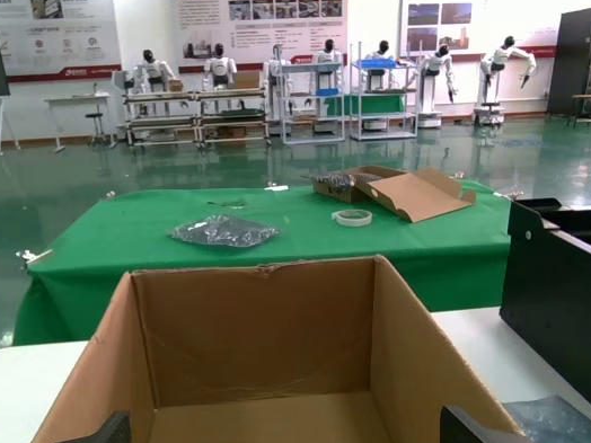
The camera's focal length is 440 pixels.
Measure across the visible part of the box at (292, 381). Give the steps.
True size ≈ 24.8 cm
Edges: (65, 384), (478, 380)
Size in the image = √((478 - 65)² + (384 - 380)²) = 413 px
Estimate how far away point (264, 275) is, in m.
0.419
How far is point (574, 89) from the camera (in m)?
6.671
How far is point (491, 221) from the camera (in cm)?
102.6
